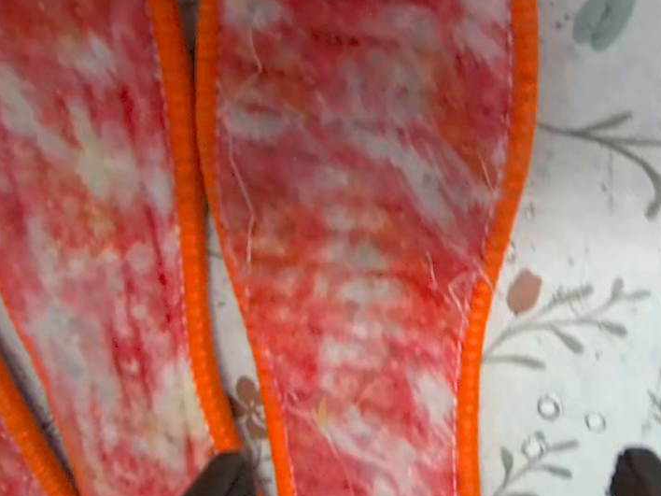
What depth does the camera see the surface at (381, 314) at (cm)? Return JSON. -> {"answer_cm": 15.2}
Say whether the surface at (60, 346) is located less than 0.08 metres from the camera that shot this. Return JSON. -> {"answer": false}
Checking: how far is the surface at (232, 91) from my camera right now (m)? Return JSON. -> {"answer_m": 0.141}
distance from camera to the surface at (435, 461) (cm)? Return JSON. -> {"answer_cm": 16.6}
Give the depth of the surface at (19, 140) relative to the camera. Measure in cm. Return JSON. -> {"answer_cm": 16.6}
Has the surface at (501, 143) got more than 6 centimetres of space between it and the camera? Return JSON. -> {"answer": true}
